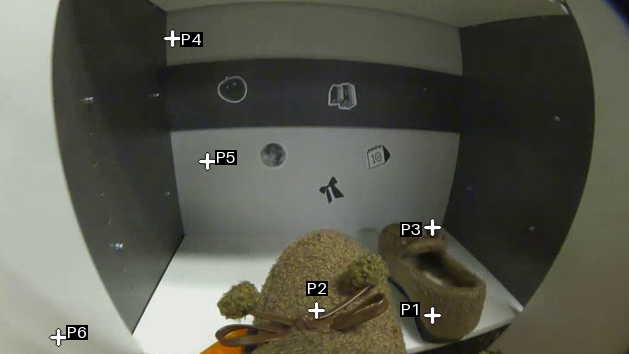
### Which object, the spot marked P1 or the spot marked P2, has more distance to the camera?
spot marked P1

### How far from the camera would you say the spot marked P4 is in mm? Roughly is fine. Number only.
335

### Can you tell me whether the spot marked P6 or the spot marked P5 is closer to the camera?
spot marked P6

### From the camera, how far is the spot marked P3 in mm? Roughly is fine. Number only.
358

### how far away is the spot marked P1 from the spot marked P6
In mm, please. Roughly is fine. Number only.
320

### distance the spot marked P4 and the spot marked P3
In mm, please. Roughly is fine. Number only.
485

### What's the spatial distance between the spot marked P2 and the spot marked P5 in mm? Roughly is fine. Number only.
354

